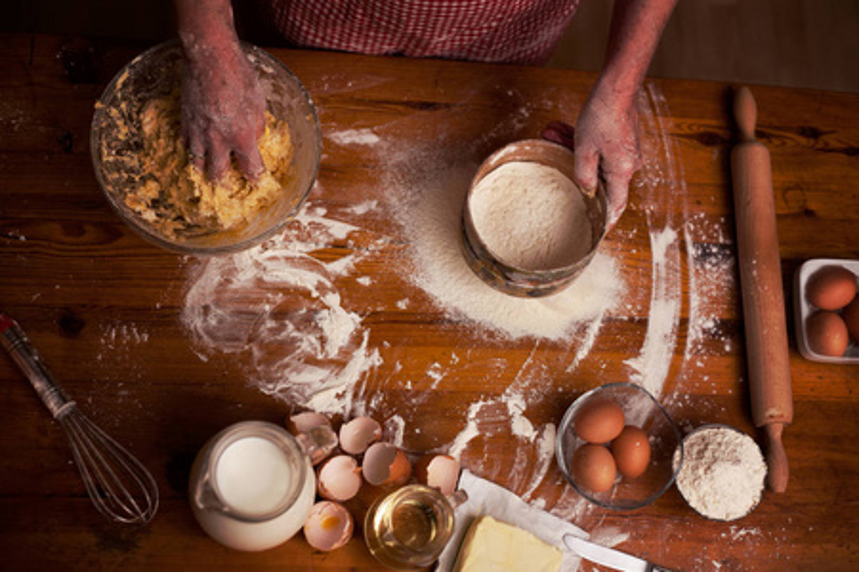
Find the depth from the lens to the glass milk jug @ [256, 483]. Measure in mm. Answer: 1070mm.
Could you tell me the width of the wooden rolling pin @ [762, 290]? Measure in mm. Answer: 41mm.
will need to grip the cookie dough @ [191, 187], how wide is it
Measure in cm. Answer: 14.0cm.
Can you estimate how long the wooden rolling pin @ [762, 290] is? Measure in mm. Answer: 435mm.
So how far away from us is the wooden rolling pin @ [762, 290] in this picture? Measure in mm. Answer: 1233mm.
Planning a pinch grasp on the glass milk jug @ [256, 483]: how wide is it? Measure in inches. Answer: 4.6in.
